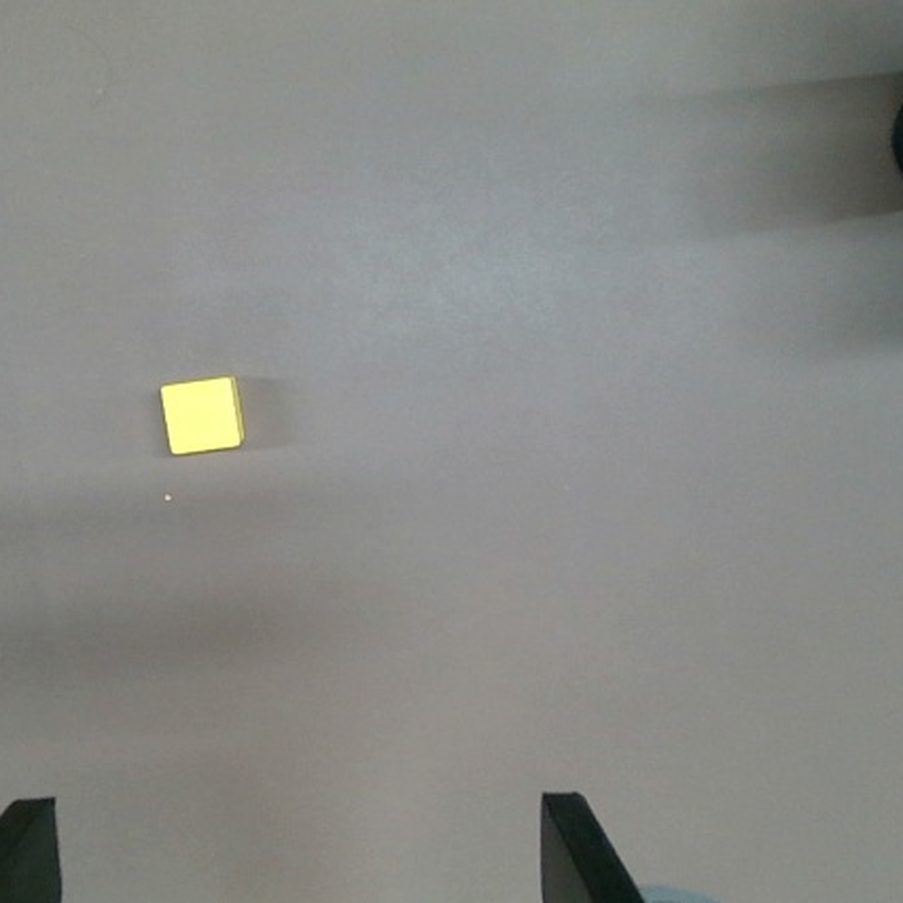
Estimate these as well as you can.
Exceeds 3.6 centimeters in width: the yellow block? Format: JSON -> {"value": true}
